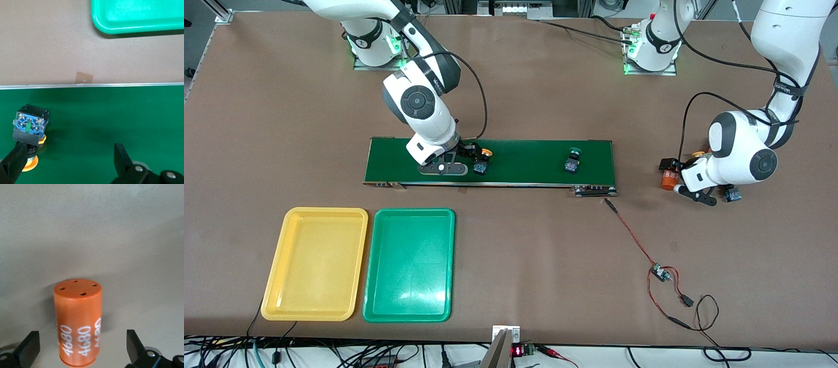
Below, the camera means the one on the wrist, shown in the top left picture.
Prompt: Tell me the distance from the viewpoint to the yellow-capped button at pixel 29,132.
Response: 16.6 centimeters.

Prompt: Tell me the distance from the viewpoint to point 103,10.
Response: 22.9 centimeters.

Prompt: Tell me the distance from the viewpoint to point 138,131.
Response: 19.9 centimeters.

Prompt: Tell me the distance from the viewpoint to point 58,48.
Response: 24.7 centimeters.

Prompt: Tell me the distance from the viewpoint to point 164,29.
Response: 22.0 centimeters.

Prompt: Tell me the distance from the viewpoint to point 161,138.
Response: 20.1 centimeters.

